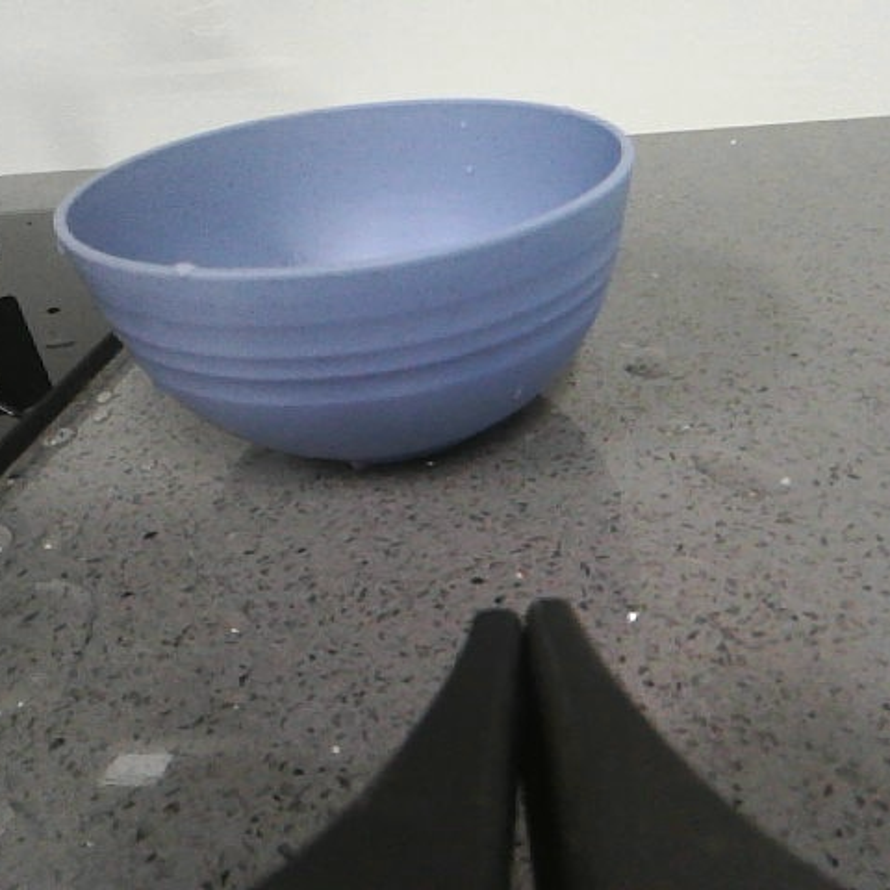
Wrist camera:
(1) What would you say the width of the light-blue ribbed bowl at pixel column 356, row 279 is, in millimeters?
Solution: 121
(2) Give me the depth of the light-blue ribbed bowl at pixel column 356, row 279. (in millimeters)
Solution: 178
